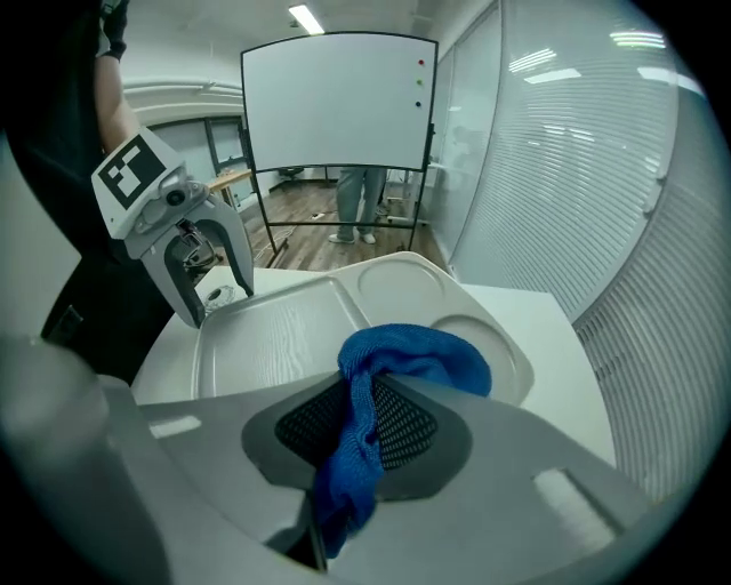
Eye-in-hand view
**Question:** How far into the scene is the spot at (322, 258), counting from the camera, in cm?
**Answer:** Approximately 159.3 cm

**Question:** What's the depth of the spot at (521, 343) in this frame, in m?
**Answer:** Approximately 0.225 m

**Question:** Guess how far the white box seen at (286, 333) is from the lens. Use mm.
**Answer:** Approximately 139 mm

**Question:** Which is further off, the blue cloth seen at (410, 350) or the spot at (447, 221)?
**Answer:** The spot at (447, 221)

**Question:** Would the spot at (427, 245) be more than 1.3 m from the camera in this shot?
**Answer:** Yep

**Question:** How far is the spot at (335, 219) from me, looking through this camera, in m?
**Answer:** Approximately 2.127 m

